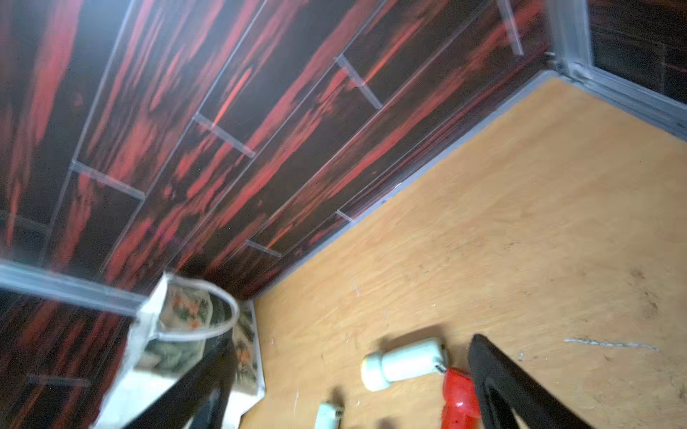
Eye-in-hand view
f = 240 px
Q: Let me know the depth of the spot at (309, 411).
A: 433 millimetres
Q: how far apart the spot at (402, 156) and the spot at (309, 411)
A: 500 millimetres
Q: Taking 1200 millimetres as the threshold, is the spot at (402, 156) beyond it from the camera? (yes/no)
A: No
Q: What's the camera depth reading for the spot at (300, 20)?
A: 344 millimetres
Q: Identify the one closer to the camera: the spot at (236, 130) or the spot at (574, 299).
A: The spot at (574, 299)
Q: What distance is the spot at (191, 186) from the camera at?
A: 498 millimetres
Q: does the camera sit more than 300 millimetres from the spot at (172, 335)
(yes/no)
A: Yes
